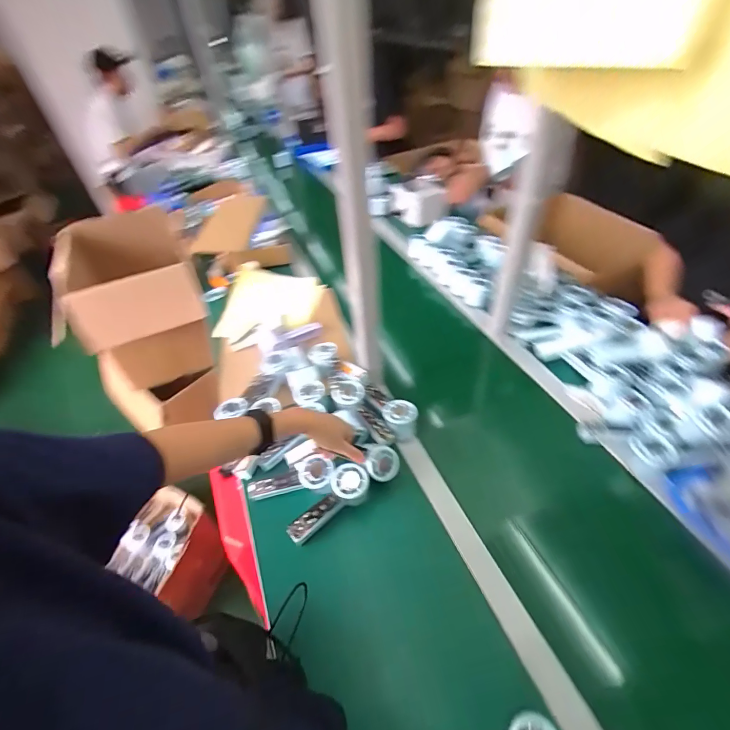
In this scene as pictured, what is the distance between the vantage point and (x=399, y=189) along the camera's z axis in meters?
1.400

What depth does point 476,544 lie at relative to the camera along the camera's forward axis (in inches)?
24.96

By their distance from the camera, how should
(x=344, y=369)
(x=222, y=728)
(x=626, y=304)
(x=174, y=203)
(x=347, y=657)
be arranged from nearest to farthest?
1. (x=222, y=728)
2. (x=347, y=657)
3. (x=344, y=369)
4. (x=626, y=304)
5. (x=174, y=203)

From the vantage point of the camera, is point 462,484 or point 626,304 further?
point 626,304

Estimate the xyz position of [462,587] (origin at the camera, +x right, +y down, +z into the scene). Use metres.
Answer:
(0.163, 0.374, 0.632)

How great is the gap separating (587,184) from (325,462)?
3.113ft

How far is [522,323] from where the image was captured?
2.870 ft

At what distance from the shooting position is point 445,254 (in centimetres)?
109.2

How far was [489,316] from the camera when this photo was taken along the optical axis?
3.105 ft

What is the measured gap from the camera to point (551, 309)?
0.890 m

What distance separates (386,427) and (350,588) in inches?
11.04

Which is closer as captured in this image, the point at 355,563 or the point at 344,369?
the point at 355,563

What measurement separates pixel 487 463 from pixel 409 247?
736mm

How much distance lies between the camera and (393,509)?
0.694 metres

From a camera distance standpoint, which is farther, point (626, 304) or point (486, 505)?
point (626, 304)

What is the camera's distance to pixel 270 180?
1.922 meters

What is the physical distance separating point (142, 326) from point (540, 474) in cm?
110.0

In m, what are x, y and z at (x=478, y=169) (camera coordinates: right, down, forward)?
(0.379, -0.651, 1.257)

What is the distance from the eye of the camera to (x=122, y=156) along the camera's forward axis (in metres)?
2.099

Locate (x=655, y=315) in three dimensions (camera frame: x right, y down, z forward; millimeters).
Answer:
(650, -111, 842)

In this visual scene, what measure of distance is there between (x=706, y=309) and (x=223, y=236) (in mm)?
1535

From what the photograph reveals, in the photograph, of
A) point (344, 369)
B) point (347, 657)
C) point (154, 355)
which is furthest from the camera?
point (154, 355)

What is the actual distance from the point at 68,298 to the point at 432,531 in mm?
1106
